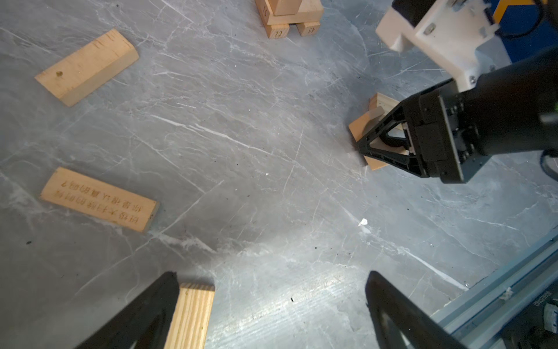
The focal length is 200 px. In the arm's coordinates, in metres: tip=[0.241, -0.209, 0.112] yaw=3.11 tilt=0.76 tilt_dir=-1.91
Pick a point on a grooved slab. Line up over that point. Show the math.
Grooved slab: at (192, 314)
Spot straight below the gripper: (240, 254)
Error right in the image ≈ -0.039 m
Error up in the image ≈ -0.038 m
Image right, in the arm's axes = (cos(yaw), sin(yaw)) = (cos(3.11), sin(3.11)) = (-1.000, 0.032)
Image up, in the arm's axes = (-sin(yaw), cos(yaw)) = (-0.032, -1.000)
Move = error right * image right + error up * image up = -0.039 * (-1.000, 0.032) + (-0.038) * (-0.032, -1.000) = (0.040, 0.037) m
New position = tip + move = (0.241, -0.209) + (0.040, 0.037) = (0.281, -0.172) m
Distance to move = sqrt(0.040^2 + 0.037^2) = 0.054 m
Lined up before moving (within 0.02 m)? 0.054 >= 0.02, so no
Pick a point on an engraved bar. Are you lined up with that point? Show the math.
Engraved bar: at (100, 199)
Spot straight below the gripper: (240, 254)
Error right in the image ≈ -0.113 m
Error up in the image ≈ 0.044 m
Image right, in the arm's axes = (cos(yaw), sin(yaw)) = (cos(3.11), sin(3.11)) = (-1.000, 0.032)
Image up, in the arm's axes = (-sin(yaw), cos(yaw)) = (-0.032, -1.000)
Move = error right * image right + error up * image up = -0.113 * (-1.000, 0.032) + 0.044 * (-0.032, -1.000) = (0.112, -0.048) m
New position = tip + move = (0.241, -0.209) + (0.112, -0.048) = (0.353, -0.257) m
Distance to move = sqrt(0.112^2 + (-0.048)^2) = 0.122 m
Lined up (within 0.02 m)? 0.122 >= 0.02, so no
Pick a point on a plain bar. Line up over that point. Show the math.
Plain bar: at (88, 66)
Spot straight below the gripper: (240, 254)
Error right in the image ≈ -0.140 m
Error up in the image ≈ 0.151 m
Image right, in the arm's axes = (cos(yaw), sin(yaw)) = (cos(3.11), sin(3.11)) = (-1.000, 0.032)
Image up, in the arm's axes = (-sin(yaw), cos(yaw)) = (-0.032, -1.000)
Move = error right * image right + error up * image up = -0.140 * (-1.000, 0.032) + 0.151 * (-0.032, -1.000) = (0.135, -0.155) m
New position = tip + move = (0.241, -0.209) + (0.135, -0.155) = (0.376, -0.364) m
Distance to move = sqrt(0.135^2 + (-0.155)^2) = 0.206 m
Lined up before moving (within 0.02 m)? 0.206 >= 0.02, so no
